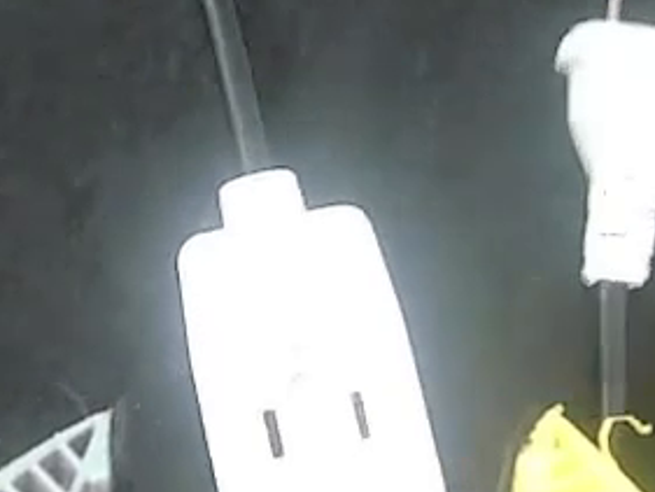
[request] I'm checking: the loose white two-prong plug at pixel (642, 124) further than 40 cm from the camera? Yes or no?
[reply] no
[request] distance from camera to the white outlet socket at pixel (311, 411)? A rough figure will do.
[reply] Close to 14 cm.
[request] What distance is point (196, 413) from the camera at? A rough figure will do.
[reply] Maybe 16 cm.
[request] Any idea how far the loose white two-prong plug at pixel (642, 124) is from the white outlet socket at pixel (311, 411)? A rough figure will do.
[reply] That's roughly 7 cm.
[request] Quick one: depth of point (52, 187)? A rough figure will do.
[reply] About 16 cm from the camera.
[request] Depth estimate for point (285, 3), please. A rough figure will do.
[reply] Around 18 cm.
[request] How far away does point (1, 334) sit from the point where this was shot? A rough figure will do.
[reply] 16 cm, roughly.
[request] Checking: how far is point (52, 187) from point (336, 124)? A rough figure will do.
[reply] Close to 5 cm.
